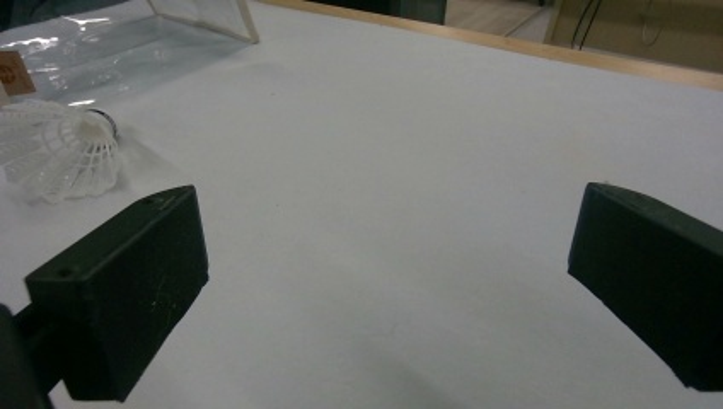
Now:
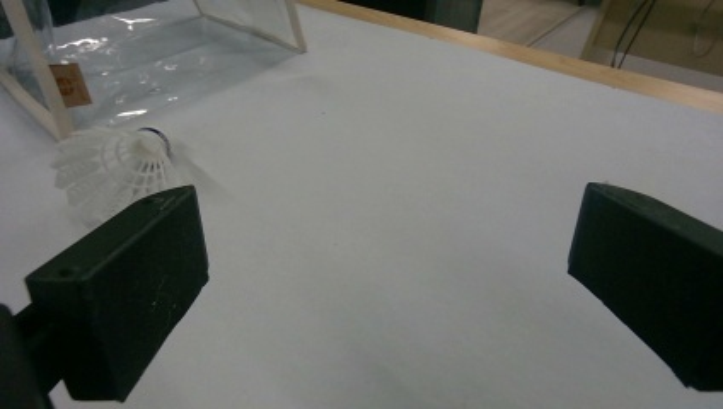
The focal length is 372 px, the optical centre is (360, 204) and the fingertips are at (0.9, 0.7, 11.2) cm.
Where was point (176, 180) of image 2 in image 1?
[123, 160]
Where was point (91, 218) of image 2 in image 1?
[33, 197]
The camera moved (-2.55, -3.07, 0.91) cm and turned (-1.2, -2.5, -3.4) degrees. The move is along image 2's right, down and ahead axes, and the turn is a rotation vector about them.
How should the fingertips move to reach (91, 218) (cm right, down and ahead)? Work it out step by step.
Match in image 1: (33, 197)
Lens distortion: small
Without the rotation = (33, 197) rotated by (1.2, 2.5, 3.4) degrees = (62, 171)
Shift in y = 171 − 218 = -47 px
Pixels from centre = 171 − 204 = -33 px
Depth = (focal length × move down − pixels from centre × move ahead) / shift = (372 × (-3.07) − (-33) × 0.91) / (-47) = (-1142.04 − (-30.03)) / (-47) = -1112.01 / (-47) = 23.7 cm
Right of the camera ≈ -17.4 cm
Down from the camera ≈ 1.0 cm
From the fingertips = (right, down, depth) − fingertips = (-17.4, 1.0, 23.7) − (0.9, 0.7, 11.2) = (-18.3, 0.3, 12.5) cm
Would the fingertips close on that exact spot? no
